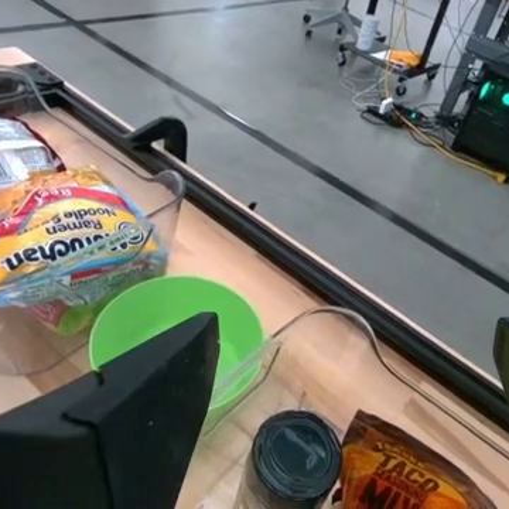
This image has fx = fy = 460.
> Which way do you tap the taco packet located at (409, 478), left or right in this view, to close the gap between it and the dark lid located at (294, 453)?
left
> If a push sent the dark lid located at (294, 453) sliding away from the taco packet located at (409, 478), which direction would it head from the camera's viewpoint, right or left?
left
